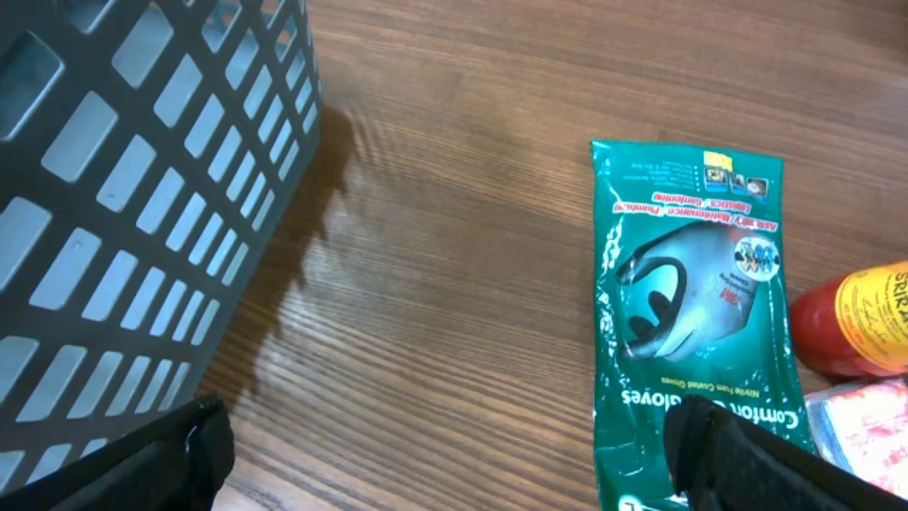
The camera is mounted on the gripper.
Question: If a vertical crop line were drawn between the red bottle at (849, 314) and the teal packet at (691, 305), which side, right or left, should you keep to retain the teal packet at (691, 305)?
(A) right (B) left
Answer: B

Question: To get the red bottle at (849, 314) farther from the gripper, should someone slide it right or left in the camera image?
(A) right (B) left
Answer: A

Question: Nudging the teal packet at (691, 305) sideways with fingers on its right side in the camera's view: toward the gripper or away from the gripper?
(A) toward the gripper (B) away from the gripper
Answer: A

